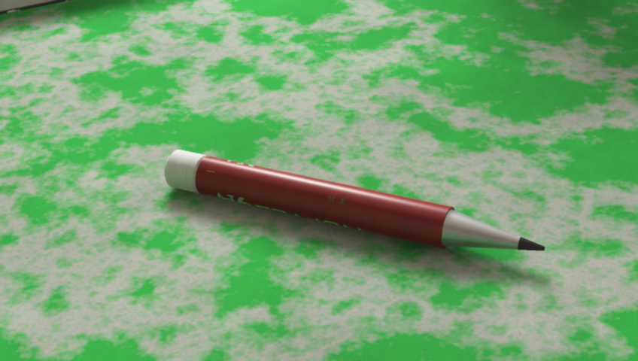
Question: Can you tell me whether the spot at <435, 80> or the spot at <446, 212> is closer to the camera?
[a] the spot at <435, 80> [b] the spot at <446, 212>
Answer: [b]

Question: Guess how far the spot at <338, 212> is from the lens.
[a] 0.204 m [b] 0.324 m
Answer: [b]

Question: What's the distance to the marker seen at <336, 203> from the camera position?
[a] 0.324 m [b] 1.502 m [c] 0.697 m [d] 0.150 m
Answer: [a]

